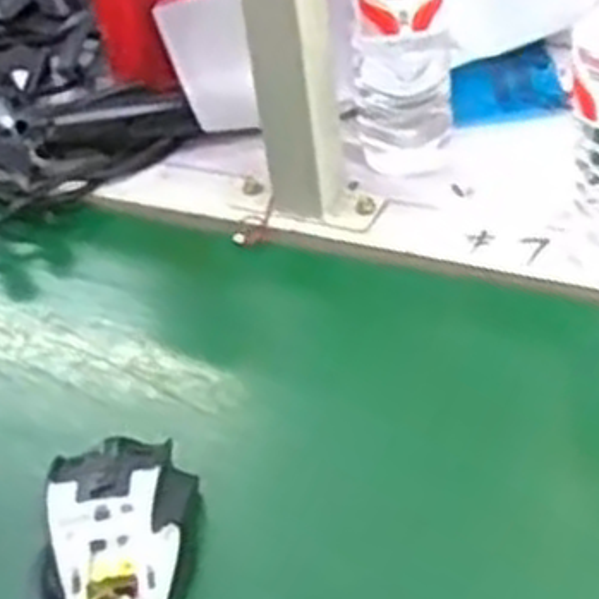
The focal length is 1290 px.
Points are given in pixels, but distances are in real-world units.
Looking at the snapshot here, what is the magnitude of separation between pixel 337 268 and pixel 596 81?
27.1 centimetres

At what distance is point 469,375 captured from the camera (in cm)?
90.4

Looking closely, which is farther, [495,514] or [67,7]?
[67,7]

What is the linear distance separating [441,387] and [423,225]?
14.6cm

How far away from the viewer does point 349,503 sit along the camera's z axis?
0.935m

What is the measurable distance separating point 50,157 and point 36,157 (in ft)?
0.034

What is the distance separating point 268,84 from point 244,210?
4.33 inches

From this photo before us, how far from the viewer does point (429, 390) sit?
91.1 cm

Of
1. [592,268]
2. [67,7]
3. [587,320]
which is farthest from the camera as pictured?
[67,7]

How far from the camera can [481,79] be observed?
3.064 ft

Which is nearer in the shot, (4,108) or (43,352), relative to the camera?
(43,352)

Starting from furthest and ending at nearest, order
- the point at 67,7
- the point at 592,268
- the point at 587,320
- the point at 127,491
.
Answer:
1. the point at 67,7
2. the point at 587,320
3. the point at 592,268
4. the point at 127,491

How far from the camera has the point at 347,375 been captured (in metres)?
0.912

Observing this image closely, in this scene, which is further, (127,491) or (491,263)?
(491,263)

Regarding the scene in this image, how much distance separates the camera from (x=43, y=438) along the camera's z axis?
71.0 centimetres

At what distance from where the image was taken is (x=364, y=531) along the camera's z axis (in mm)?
932

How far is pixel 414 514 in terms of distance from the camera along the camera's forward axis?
92.7cm

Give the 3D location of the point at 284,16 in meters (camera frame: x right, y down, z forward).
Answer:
(-0.009, -0.166, 0.749)

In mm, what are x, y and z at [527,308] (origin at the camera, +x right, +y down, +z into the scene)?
(157, 6, 879)

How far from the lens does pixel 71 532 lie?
610 millimetres

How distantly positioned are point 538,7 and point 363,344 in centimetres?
27.1

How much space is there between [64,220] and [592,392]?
37.9 cm

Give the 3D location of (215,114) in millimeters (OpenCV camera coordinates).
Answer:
(-59, -130, 903)
